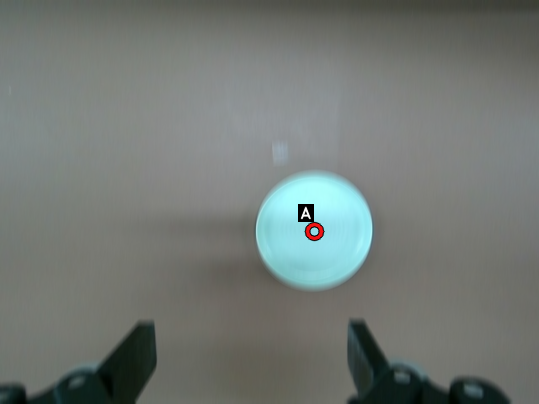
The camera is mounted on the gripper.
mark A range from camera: 52.9 cm
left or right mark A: Right
